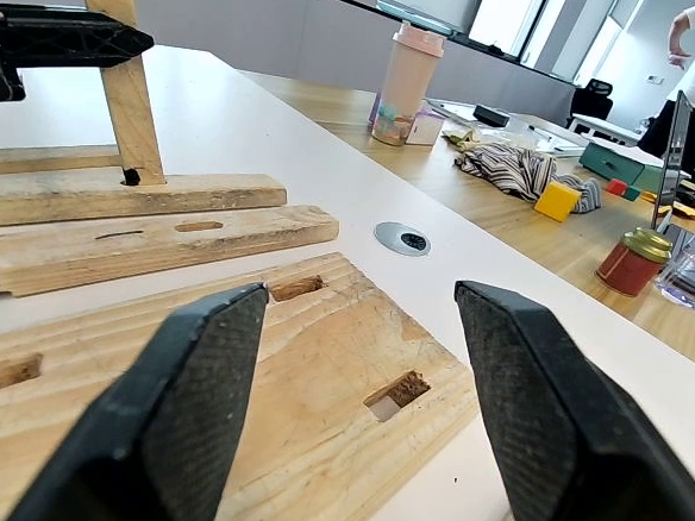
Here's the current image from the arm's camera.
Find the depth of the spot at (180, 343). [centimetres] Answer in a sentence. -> The spot at (180, 343) has a depth from the camera of 6.4 centimetres.
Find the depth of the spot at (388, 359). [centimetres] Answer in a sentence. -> The spot at (388, 359) has a depth from the camera of 17.4 centimetres.
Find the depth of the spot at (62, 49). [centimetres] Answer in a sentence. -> The spot at (62, 49) has a depth from the camera of 20.5 centimetres.
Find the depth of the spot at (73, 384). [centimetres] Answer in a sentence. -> The spot at (73, 384) has a depth from the camera of 13.7 centimetres.
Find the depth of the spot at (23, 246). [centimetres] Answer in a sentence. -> The spot at (23, 246) has a depth from the camera of 19.1 centimetres.
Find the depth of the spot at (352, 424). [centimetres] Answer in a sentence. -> The spot at (352, 424) has a depth from the camera of 14.1 centimetres.
